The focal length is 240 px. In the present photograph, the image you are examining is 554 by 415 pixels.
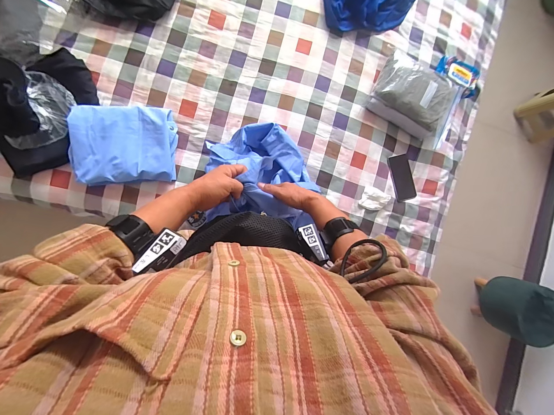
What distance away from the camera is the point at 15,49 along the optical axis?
65.0cm

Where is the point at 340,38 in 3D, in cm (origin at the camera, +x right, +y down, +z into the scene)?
(21.1, -56.4, 81.1)

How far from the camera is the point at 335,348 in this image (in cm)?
18.2

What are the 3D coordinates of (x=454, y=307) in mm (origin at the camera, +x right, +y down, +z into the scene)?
(1149, 647, 1582)

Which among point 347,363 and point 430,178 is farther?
point 430,178

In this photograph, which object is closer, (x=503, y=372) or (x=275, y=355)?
(x=275, y=355)

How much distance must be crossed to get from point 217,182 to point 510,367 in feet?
6.263

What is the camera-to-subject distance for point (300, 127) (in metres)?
0.792

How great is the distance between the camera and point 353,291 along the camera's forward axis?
0.264m

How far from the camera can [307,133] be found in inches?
31.29

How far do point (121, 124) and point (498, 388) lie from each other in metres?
2.231

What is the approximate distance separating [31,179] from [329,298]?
884 mm

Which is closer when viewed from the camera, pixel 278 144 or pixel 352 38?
pixel 278 144

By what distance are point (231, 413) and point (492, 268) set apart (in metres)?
1.679

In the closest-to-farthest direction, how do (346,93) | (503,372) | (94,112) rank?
(94,112) → (346,93) → (503,372)

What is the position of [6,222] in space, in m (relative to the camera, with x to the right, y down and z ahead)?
(-1.388, 0.077, 1.252)

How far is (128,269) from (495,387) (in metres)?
2.039

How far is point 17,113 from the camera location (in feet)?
2.018

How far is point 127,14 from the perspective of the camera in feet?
2.341

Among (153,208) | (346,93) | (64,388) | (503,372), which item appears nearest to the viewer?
(64,388)

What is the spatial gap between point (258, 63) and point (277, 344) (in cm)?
82.6

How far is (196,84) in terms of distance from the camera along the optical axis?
2.462ft

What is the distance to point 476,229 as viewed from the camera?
5.079ft
